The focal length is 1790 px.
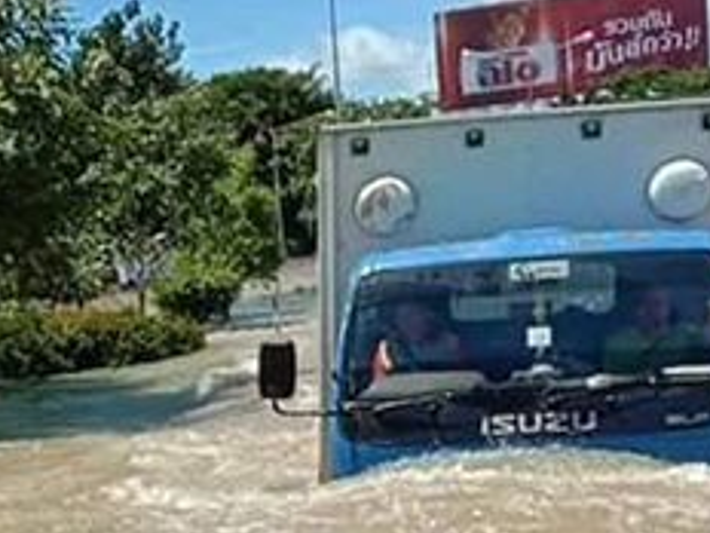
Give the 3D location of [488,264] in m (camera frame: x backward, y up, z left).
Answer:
(-9.25, 0.01, -0.69)

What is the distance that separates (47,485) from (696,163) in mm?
5806

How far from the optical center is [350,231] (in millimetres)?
10203

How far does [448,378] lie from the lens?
9.08 m

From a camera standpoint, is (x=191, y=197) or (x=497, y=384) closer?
(x=497, y=384)

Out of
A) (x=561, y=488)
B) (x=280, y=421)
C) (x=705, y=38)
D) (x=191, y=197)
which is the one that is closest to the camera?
(x=561, y=488)

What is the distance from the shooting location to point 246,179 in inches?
1558

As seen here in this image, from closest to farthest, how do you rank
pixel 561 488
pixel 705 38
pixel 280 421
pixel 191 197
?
pixel 561 488 → pixel 280 421 → pixel 191 197 → pixel 705 38

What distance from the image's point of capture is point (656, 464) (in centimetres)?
897

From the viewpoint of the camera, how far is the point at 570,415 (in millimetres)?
8775

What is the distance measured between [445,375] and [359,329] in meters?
0.55

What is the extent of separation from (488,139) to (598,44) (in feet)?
139

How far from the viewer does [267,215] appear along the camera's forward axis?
40926 millimetres

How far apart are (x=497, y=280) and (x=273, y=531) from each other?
1.88 meters

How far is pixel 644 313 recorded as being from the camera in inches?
359

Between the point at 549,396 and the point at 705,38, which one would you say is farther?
the point at 705,38

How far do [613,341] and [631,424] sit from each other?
461mm

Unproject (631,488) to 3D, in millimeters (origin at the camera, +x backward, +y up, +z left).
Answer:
(-8820, -1098, -1369)

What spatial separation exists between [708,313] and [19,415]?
12001 millimetres

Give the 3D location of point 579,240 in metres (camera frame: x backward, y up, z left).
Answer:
(-9.44, 0.14, -1.18)

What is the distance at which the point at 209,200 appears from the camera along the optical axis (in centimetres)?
3119

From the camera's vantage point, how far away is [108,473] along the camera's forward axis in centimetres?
1387

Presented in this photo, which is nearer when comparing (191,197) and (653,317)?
(653,317)
